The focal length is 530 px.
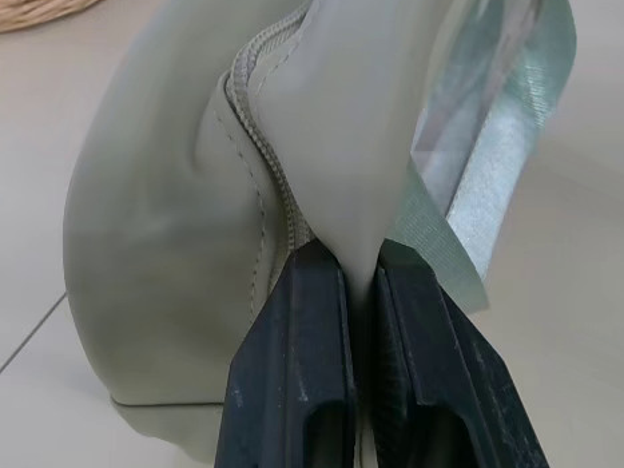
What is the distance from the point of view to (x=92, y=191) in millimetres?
98

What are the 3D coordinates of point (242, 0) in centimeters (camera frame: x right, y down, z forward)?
(-1.4, -4.6, 10.2)

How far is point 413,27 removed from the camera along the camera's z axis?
84mm

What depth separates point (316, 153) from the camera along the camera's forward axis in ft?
0.271

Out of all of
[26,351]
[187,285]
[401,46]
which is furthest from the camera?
[26,351]

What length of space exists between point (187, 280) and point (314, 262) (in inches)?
1.53

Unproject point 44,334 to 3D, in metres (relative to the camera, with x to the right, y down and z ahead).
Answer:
(-0.117, 0.044, 0.228)

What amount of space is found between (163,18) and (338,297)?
70 millimetres

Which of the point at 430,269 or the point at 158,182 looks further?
the point at 158,182

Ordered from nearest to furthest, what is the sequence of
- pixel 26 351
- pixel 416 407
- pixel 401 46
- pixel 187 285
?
1. pixel 416 407
2. pixel 401 46
3. pixel 187 285
4. pixel 26 351

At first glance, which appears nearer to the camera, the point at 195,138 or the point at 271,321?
the point at 271,321

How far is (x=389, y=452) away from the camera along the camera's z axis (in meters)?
0.069

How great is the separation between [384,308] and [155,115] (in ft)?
0.188

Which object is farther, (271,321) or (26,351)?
(26,351)

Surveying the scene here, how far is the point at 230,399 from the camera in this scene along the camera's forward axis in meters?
0.063

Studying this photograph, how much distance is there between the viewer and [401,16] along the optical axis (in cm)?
8.4

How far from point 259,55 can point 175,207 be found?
1.29 inches

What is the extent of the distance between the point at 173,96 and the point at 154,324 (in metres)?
0.046

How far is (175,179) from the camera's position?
0.100 metres

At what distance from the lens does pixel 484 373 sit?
0.065 m

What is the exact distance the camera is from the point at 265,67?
0.093 metres

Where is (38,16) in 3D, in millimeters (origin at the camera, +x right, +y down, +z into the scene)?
(-184, -146, 342)

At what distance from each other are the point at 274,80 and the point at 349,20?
1.6 cm
